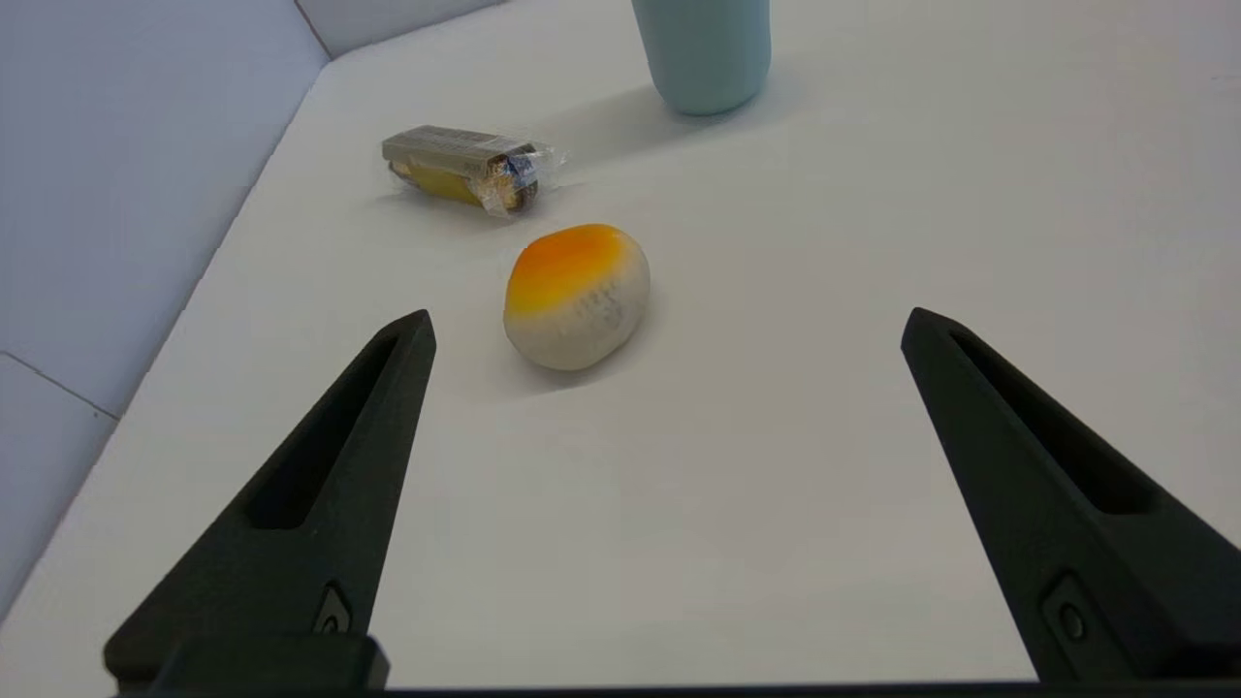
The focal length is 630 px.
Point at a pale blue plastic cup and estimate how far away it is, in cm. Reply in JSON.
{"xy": [704, 48], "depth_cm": 32.1}
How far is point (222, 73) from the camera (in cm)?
46.3
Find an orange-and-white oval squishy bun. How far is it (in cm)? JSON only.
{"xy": [577, 295], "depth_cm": 23.9}
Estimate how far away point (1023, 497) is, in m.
0.084
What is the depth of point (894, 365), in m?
0.220
